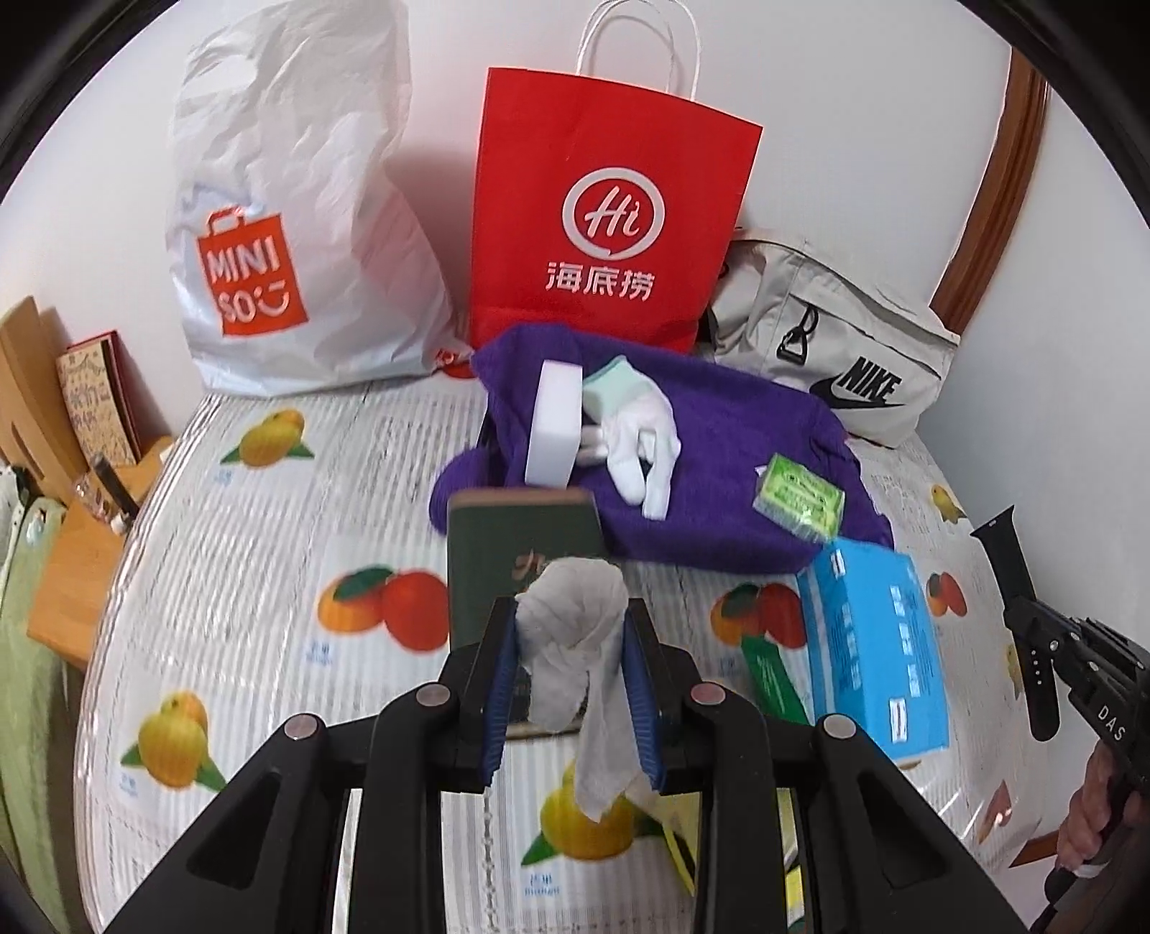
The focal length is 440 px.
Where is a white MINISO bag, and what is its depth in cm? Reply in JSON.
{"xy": [287, 215], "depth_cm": 19.1}
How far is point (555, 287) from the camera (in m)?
0.359
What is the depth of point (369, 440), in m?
0.315
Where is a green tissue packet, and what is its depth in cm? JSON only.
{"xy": [798, 495], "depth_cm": 31.7}
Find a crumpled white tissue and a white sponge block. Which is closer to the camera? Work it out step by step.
Crumpled white tissue: pixel (575, 690), depth ≈ 11.1 cm
White sponge block: pixel (553, 417), depth ≈ 28.1 cm
Compare the depths: 11.1 < 28.1
Closer to the camera: crumpled white tissue
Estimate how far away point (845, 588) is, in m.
0.238
